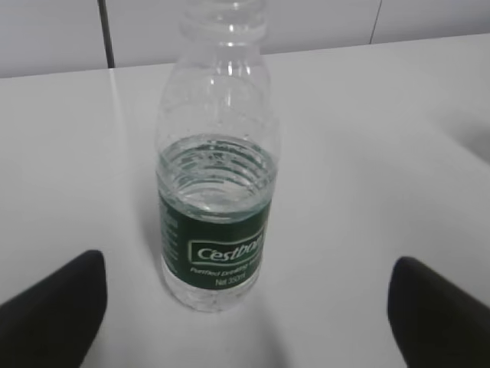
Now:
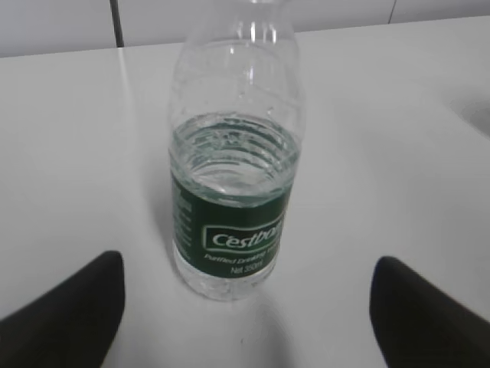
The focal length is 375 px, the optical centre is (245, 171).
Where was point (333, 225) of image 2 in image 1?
[315, 237]
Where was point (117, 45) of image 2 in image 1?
[108, 66]
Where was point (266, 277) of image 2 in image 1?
[249, 288]
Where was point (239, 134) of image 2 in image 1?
[222, 154]
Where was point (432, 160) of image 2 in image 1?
[409, 174]
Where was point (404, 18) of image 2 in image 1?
[385, 37]
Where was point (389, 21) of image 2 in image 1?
[370, 42]
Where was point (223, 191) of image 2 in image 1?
[207, 208]
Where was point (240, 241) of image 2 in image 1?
[223, 255]
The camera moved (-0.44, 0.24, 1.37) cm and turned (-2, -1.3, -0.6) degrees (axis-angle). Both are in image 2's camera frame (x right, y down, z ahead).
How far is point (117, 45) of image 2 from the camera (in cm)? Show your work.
Same point in image 1: (108, 66)
Lens distortion: small
Corrected for the turn = (108, 66) rotated by (2, 1.3, 0.6) degrees = (117, 51)
Shift in y = 51 - 45 = 6 px, too small to triangulate
Estimated depth ≈ 44.8 cm
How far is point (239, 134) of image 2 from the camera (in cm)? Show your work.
Same point in image 1: (222, 154)
Lens distortion: small
Corrected for the turn = (222, 154) rotated by (2, 1.3, 0.6) degrees = (231, 141)
Shift in x = 231 - 239 = -8 px, too small to triangulate
Estimated depth ≈ 17.3 cm
